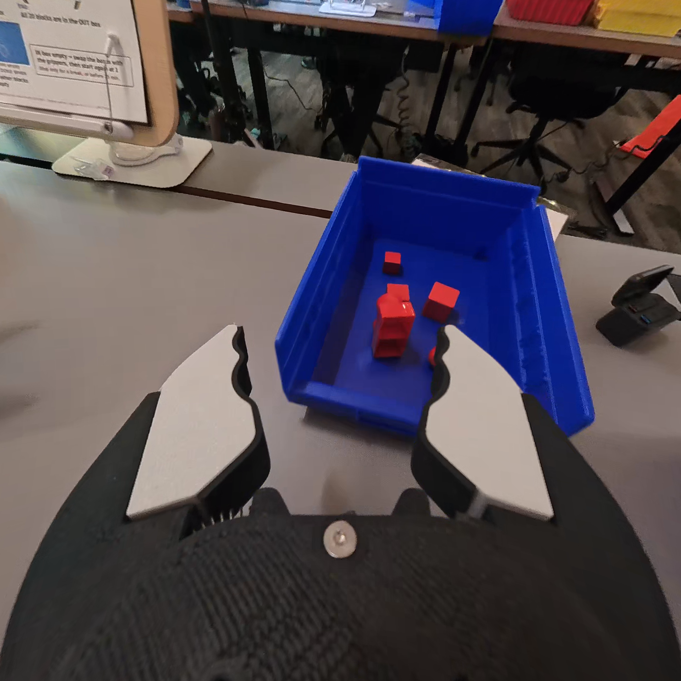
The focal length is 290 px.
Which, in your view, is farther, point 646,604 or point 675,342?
point 675,342

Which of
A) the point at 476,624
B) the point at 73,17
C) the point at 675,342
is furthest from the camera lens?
the point at 675,342

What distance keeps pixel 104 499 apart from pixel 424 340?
305mm

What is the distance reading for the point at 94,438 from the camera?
256 mm

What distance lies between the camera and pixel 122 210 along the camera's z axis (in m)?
0.43

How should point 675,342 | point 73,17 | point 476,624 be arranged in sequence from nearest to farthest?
point 476,624
point 73,17
point 675,342

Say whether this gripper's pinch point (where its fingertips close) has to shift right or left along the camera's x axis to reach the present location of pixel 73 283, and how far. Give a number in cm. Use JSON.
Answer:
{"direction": "left", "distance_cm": 32.8}

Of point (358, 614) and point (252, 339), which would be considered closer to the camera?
point (358, 614)

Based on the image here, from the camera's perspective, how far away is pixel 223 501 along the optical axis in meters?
0.07

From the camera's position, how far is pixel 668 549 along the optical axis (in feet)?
0.95

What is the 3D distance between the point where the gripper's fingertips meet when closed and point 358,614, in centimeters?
11.4

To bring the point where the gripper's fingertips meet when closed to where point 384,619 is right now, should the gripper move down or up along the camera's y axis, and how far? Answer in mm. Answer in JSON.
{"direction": "down", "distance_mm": 48}

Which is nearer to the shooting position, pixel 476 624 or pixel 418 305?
pixel 476 624

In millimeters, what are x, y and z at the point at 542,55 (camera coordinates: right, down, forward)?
(818, -1154, 1155)

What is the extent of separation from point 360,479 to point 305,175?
49.5cm

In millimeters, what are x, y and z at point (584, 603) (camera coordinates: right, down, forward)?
(39, 42, 45)

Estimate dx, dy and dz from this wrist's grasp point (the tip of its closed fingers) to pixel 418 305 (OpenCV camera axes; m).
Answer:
(0.097, -0.036, 0.209)

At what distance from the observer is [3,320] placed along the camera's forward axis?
1.041ft

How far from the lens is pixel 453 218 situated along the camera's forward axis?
373 mm

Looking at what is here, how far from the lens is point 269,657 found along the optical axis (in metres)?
0.04

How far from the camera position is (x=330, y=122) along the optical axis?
2.26 meters

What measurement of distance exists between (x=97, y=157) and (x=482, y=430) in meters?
0.71

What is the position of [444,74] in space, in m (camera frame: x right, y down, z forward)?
(0.525, -1.340, 1.440)

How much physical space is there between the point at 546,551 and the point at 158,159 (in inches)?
26.87

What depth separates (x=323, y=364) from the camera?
0.30m

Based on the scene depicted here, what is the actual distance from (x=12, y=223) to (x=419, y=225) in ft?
1.87

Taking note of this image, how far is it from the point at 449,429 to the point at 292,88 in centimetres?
339.9
